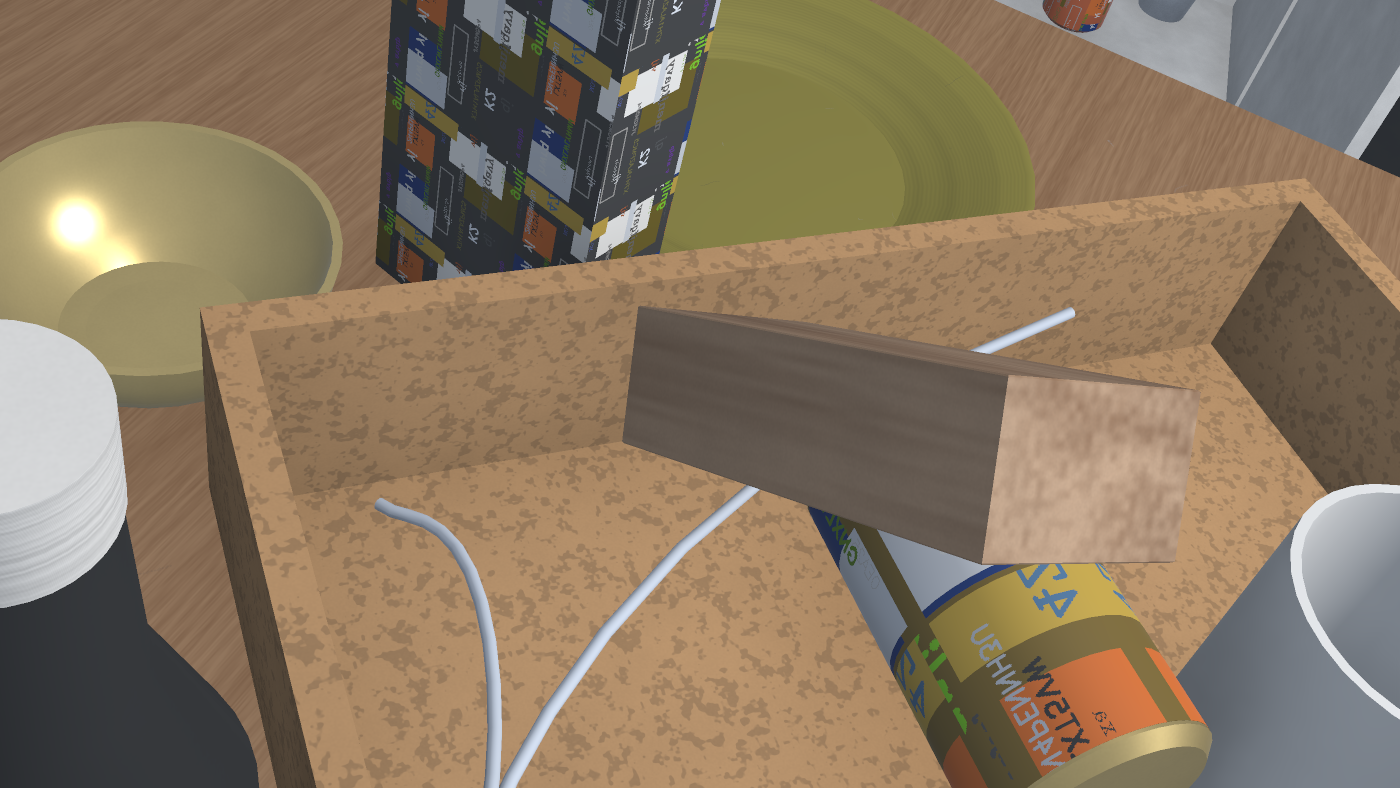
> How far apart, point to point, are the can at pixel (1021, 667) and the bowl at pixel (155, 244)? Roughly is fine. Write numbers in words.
three hundred nine millimetres
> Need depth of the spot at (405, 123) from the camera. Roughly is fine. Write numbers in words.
four hundred seventy-eight millimetres
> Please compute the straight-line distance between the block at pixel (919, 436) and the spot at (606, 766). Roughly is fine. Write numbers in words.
one hundred fifty-three millimetres
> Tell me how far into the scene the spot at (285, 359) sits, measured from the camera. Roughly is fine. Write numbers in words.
four hundred ten millimetres
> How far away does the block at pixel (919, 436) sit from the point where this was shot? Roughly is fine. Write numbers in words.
three hundred thirteen millimetres
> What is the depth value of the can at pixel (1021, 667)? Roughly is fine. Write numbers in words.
three hundred eighty-seven millimetres
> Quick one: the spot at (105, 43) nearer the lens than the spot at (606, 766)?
no
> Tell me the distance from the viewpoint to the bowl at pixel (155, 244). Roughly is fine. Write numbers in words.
five hundred four millimetres
